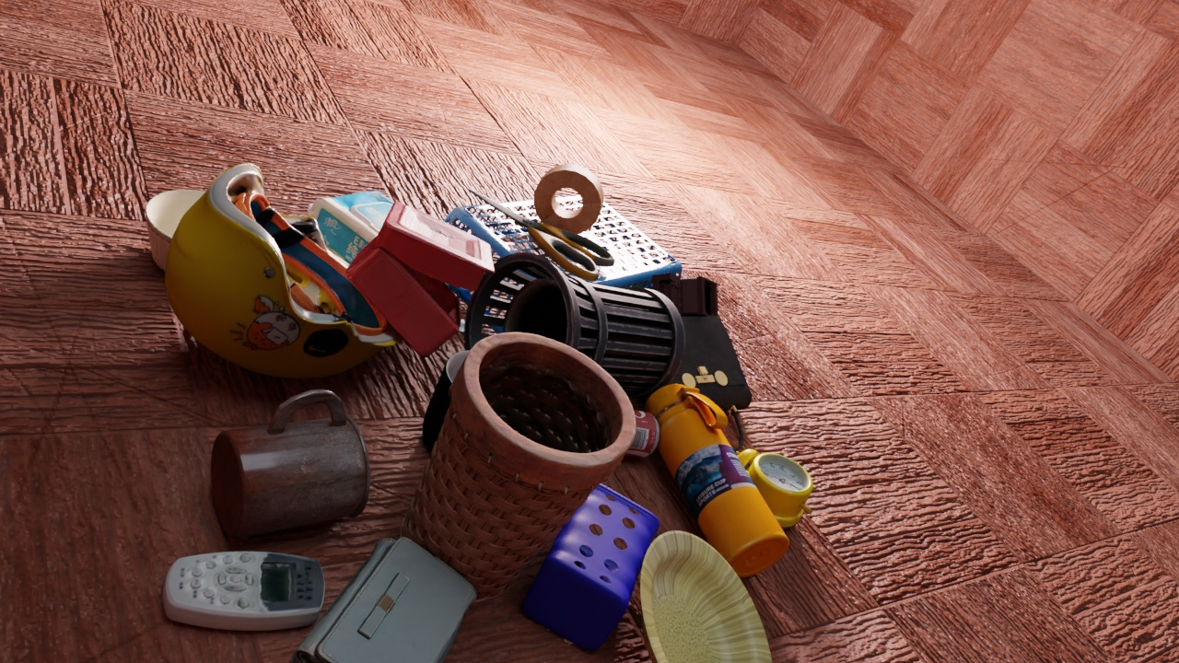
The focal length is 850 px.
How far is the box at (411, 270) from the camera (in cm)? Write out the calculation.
Edges: (470, 233), (397, 334)
Real size parallel to the image plane ≈ 13.5 cm
Size in pixels = √((470 - 397)² + (334 - 233)²) = 125 px
Depth = focal length × real size / size in pixels = 850 × 13.5 / 125 = 91.8 cm
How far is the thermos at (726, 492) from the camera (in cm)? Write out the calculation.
Edges: (669, 385), (761, 571)
Real size parallel to the image plane ≈ 23.5 cm
Size in pixels = √((761 - 669)² + (571 - 385)²) = 208 px
Depth = focal length × real size / size in pixels = 850 × 23.5 / 208 = 96.0 cm
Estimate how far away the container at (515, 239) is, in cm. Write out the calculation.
Edges: (450, 210), (682, 267)
Real size parallel to the image plane ≈ 34.4 cm
Size in pixels = √((682 - 450)² + (267 - 210)²) = 239 px
Depth = focal length × real size / size in pixels = 850 × 34.4 / 239 = 122.3 cm
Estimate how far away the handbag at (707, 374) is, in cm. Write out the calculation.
Edges: (688, 315), (738, 449)
Real size parallel to the image plane ≈ 19.1 cm
Size in pixels = √((738 - 688)² + (449 - 315)²) = 143 px
Depth = focal length × real size / size in pixels = 850 × 19.1 / 143 = 113.5 cm
